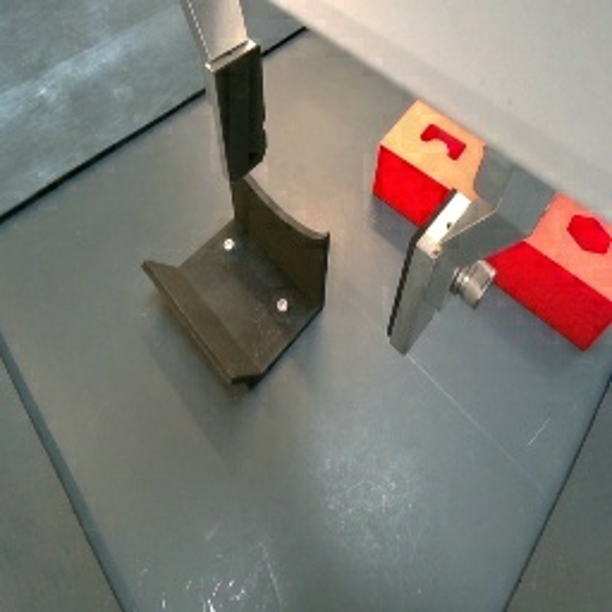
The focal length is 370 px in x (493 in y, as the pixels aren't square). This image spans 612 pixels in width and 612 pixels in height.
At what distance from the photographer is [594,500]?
251mm

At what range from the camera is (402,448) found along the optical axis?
0.288m

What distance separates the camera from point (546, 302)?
0.329m

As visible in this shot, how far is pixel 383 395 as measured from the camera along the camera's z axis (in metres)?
0.307

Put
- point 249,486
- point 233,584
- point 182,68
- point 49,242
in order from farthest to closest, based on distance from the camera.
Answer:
point 182,68 > point 49,242 > point 249,486 > point 233,584

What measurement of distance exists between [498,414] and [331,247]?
7.32 inches

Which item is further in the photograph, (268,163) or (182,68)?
(182,68)

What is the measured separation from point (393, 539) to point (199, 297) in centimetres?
21.5

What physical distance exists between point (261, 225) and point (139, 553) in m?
0.218

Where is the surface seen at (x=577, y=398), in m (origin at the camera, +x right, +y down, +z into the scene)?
(0.231, 0.058, 0.307)

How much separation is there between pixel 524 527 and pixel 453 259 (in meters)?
0.238

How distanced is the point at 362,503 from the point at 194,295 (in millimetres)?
191

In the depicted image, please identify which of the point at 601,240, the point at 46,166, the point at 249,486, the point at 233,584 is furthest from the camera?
the point at 46,166

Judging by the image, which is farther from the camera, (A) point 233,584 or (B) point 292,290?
(B) point 292,290

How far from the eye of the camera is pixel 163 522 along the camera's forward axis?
0.866 feet

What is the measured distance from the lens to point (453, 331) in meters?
0.335

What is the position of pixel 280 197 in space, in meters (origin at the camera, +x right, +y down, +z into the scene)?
(-0.020, -0.089, 0.406)

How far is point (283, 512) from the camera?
26.8cm

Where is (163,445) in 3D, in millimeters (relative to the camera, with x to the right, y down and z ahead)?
(-105, 81, 288)

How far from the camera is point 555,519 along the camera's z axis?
0.842ft

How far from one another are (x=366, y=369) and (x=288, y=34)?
1.360 ft

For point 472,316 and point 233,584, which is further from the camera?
point 472,316

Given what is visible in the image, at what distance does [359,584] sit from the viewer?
9.77 inches
